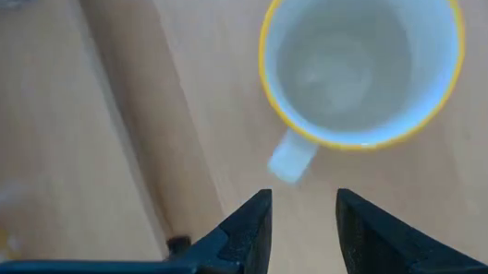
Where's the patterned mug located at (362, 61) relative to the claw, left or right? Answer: right
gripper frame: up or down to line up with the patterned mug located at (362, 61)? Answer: up
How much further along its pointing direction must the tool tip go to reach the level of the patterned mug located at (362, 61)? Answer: ~137 millimetres
